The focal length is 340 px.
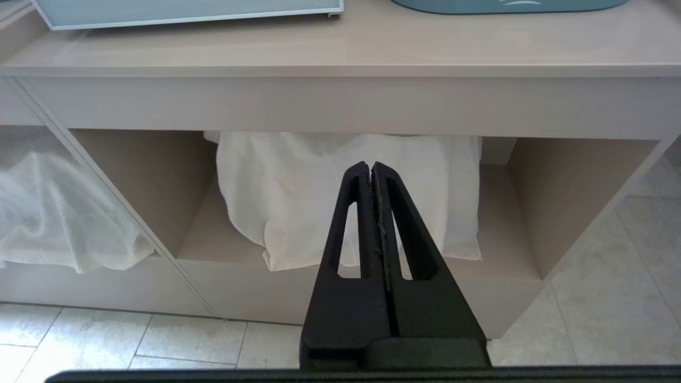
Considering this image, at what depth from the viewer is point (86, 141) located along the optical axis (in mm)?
545

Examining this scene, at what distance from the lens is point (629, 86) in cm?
36.9

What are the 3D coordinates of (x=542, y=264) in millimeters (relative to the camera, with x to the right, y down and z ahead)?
(420, 153, 720)

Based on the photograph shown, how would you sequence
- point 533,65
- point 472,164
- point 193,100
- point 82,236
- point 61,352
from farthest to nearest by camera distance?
point 61,352 > point 82,236 > point 472,164 > point 193,100 > point 533,65

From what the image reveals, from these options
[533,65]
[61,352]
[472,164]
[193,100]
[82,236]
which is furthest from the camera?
[61,352]

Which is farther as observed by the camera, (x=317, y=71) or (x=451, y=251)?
(x=451, y=251)

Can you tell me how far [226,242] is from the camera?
2.694ft

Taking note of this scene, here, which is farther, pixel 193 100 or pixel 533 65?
pixel 193 100

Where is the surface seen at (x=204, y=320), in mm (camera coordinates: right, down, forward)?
(-444, 412, 1100)

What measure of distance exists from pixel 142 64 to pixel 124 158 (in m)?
0.302

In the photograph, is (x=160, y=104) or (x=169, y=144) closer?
(x=160, y=104)

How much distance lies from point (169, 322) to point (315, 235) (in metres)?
0.702

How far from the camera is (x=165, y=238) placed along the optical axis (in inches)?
29.93

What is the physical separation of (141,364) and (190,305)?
0.717 ft

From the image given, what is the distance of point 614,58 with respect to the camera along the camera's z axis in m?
0.355

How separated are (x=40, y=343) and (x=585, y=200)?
5.064 feet

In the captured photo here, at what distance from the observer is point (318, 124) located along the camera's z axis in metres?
0.447

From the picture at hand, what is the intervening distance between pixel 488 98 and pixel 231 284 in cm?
74.1

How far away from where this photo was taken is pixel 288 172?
663 mm

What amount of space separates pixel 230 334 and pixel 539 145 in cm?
100.3

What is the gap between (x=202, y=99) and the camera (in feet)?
1.409

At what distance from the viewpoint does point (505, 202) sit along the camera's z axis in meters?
0.843

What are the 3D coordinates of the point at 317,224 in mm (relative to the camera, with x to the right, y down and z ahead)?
(-53, 68, 723)
